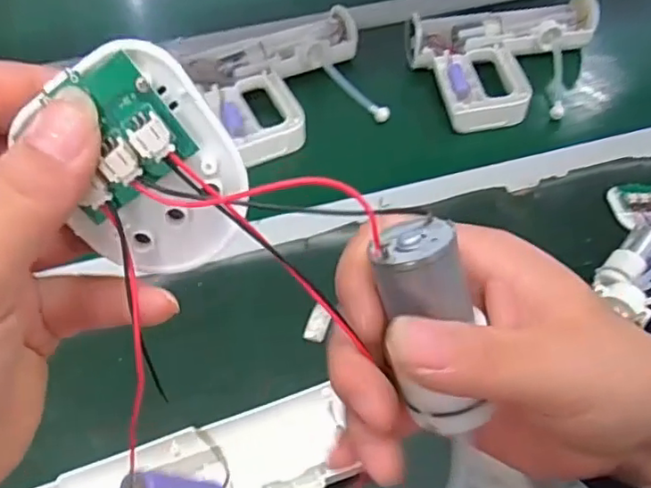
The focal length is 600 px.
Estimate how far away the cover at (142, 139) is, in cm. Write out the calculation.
Edges: (67, 67), (205, 263)
Actual size ≈ 6.2 cm
Size in pixels = sqrt((205 - 67)^2 + (263 - 67)^2) = 240 px
Depth = focal length * actual size / size in pixels = 600 * 6.2 / 240 = 15.5 cm
